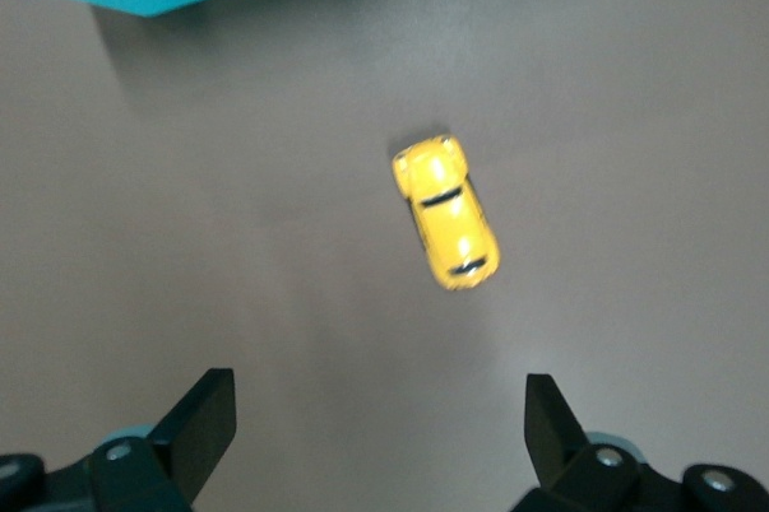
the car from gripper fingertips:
172 millimeters
